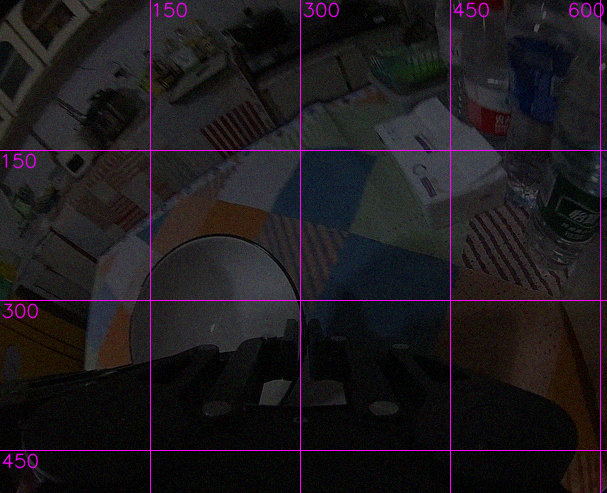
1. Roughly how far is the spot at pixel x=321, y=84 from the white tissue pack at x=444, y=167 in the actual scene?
40.5 inches
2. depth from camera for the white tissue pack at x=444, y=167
8.7 inches
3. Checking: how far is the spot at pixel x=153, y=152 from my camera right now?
41.6 inches
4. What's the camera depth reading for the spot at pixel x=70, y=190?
46.0 inches
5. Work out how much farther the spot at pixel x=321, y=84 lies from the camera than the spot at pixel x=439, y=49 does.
30.6 inches
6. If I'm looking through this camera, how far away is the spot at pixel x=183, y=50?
38.6 inches
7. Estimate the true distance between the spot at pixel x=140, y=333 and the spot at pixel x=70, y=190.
64.2 inches
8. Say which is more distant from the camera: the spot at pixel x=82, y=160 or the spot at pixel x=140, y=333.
the spot at pixel x=82, y=160
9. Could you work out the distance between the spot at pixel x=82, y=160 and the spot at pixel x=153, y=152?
19.3 inches
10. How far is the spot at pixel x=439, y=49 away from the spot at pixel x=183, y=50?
50.7 inches
